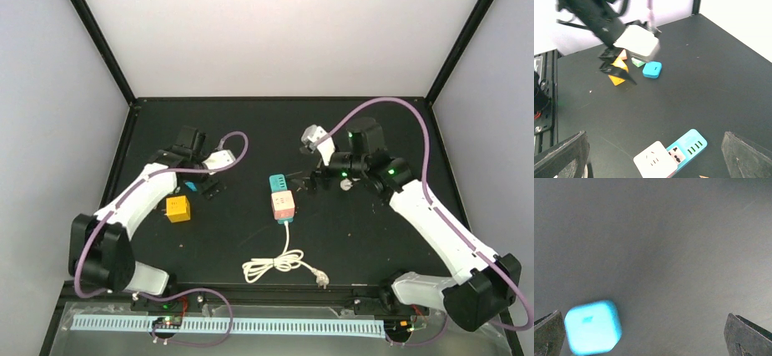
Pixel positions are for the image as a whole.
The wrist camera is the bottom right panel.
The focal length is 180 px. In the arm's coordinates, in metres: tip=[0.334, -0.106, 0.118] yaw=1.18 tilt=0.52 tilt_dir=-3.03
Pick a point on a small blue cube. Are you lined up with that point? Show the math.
Small blue cube: pixel (593, 327)
Going straight down, the gripper lands at: (671, 292)
Offset right in the picture ≈ -0.091 m
Offset up in the picture ≈ -0.044 m
Picture right, in the arm's axes = (cos(yaw), sin(yaw)) = (cos(1.18), sin(1.18)) = (0.381, 0.925)
Picture up, in the arm's axes = (-sin(yaw), cos(yaw)) = (-0.925, 0.381)
Move = offset right × picture right + offset up × picture up = -0.091 × (0.381, 0.925) + (-0.044) × (-0.925, 0.381) = (0.006, -0.101) m
Goal = tip + move = (0.334, -0.106) + (0.006, -0.101) = (0.340, -0.207) m
Length of the move = √(0.006² + (-0.101)²) = 0.101 m
Lined up (within 0.02 m)? 0.101 ≥ 0.02, so no
